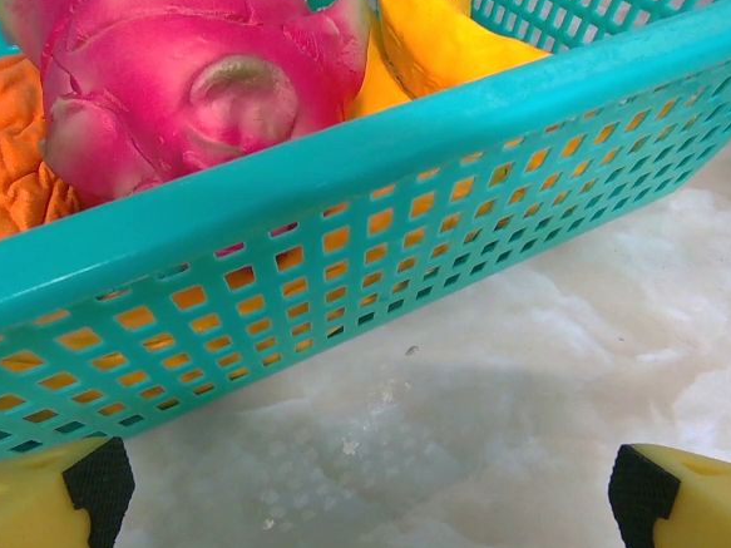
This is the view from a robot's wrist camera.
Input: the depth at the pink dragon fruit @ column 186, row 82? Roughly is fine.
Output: 0.12 m
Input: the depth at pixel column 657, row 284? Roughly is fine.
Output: 0.18 m
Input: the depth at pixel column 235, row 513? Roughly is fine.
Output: 0.14 m
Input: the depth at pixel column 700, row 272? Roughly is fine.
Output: 0.19 m
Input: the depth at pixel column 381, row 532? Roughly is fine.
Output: 0.13 m
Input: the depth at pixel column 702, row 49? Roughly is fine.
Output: 0.09 m
